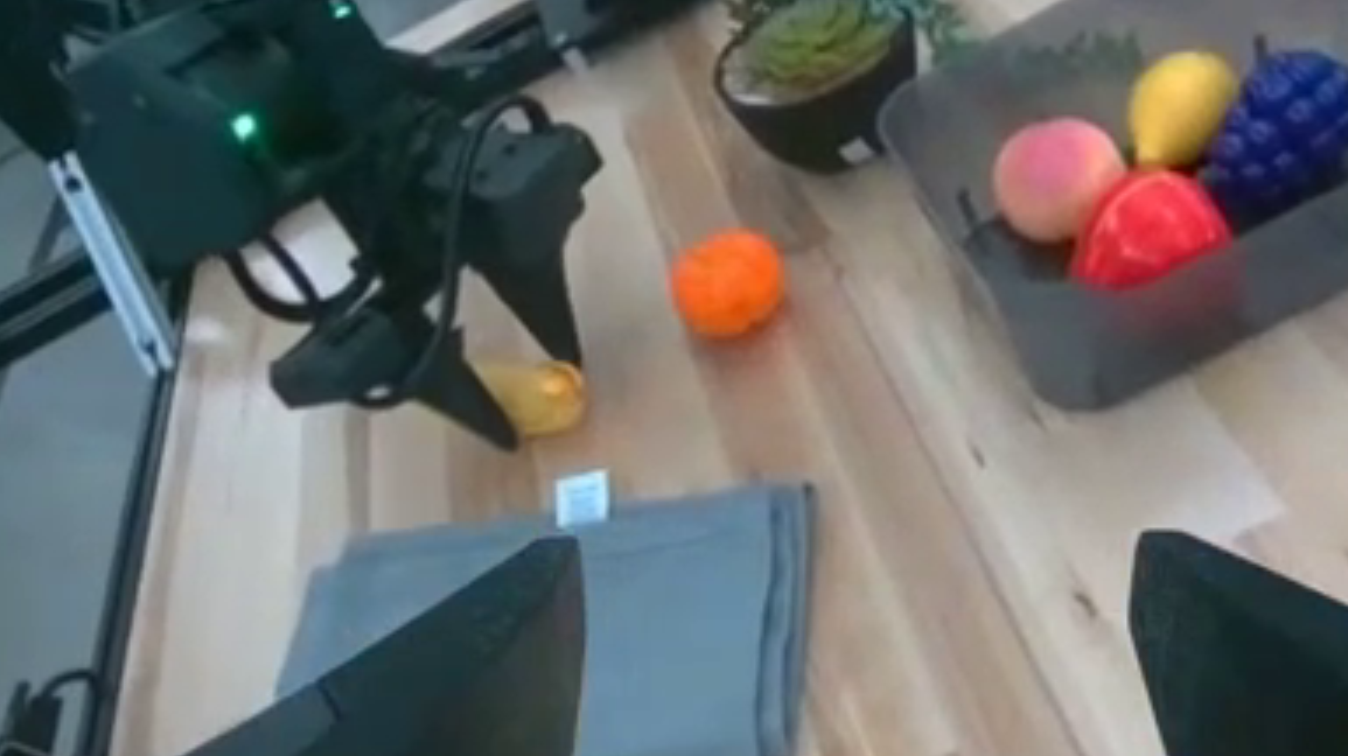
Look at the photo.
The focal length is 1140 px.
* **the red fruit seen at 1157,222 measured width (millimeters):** 51
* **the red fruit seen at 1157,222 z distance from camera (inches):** 15.9
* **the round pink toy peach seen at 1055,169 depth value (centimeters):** 45.4
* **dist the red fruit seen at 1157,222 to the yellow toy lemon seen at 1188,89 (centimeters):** 8.7
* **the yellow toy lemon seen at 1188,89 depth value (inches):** 17.9
